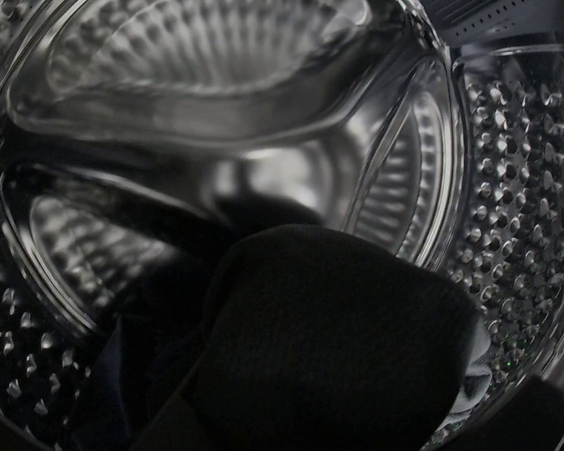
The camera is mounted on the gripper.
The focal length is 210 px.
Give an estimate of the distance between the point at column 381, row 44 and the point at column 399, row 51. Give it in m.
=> Somewhere around 0.023 m.
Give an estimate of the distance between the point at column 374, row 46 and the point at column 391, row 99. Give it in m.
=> Somewhere around 0.050 m.
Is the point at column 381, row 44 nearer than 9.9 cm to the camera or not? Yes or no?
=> No.
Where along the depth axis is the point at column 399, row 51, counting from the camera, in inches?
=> It's about 5.8 in away.
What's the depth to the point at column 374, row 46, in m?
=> Close to 0.138 m.
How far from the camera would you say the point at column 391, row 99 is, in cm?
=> Roughly 14.8 cm from the viewpoint.
